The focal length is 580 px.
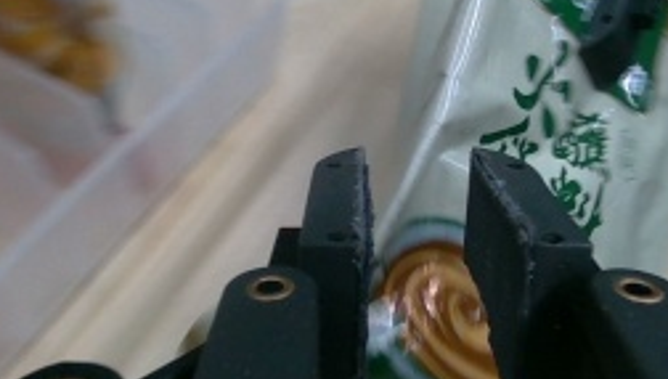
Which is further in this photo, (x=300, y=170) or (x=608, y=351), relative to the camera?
(x=300, y=170)

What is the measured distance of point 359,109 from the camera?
0.852 ft

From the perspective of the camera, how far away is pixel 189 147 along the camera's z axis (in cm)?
22.0

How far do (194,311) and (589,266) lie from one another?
14.9cm

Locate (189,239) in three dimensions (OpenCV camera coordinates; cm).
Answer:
(-5.2, 1.8, 21.3)

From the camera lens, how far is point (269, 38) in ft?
0.774

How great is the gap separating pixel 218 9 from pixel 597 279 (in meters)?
0.191

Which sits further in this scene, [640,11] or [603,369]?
[640,11]

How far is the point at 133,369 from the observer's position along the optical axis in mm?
183

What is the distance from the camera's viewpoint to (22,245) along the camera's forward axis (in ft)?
0.492

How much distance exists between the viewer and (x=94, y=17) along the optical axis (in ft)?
0.534

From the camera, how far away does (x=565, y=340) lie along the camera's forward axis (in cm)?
7.7

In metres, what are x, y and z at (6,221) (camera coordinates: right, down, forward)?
(-0.115, 0.011, 0.208)

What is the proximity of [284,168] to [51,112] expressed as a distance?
0.291ft

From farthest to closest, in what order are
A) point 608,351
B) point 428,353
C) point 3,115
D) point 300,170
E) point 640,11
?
point 300,170 → point 3,115 → point 640,11 → point 428,353 → point 608,351

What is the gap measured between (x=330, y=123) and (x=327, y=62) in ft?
0.135

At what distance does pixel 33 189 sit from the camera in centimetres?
20.5

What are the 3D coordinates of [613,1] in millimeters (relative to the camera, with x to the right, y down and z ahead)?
(84, -57, 165)

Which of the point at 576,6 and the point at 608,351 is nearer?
the point at 608,351

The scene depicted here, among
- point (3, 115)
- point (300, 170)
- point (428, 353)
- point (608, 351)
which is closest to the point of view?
point (608, 351)

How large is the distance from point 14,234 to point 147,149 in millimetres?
64

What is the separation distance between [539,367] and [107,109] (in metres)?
0.153

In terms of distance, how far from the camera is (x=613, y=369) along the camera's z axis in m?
0.061
